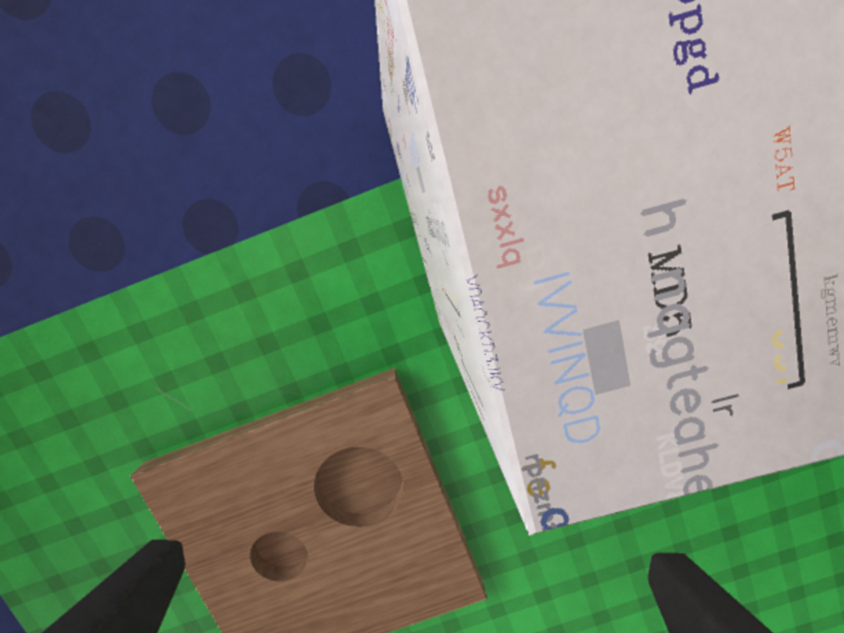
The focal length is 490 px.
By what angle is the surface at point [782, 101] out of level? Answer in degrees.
0
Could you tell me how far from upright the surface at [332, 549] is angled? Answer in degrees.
90
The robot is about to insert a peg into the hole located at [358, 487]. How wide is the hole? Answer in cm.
3.3
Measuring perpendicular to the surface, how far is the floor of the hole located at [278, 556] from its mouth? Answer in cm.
0.8
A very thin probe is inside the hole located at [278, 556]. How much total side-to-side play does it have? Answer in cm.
2.2
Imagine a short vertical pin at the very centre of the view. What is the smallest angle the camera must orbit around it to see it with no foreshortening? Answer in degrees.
77
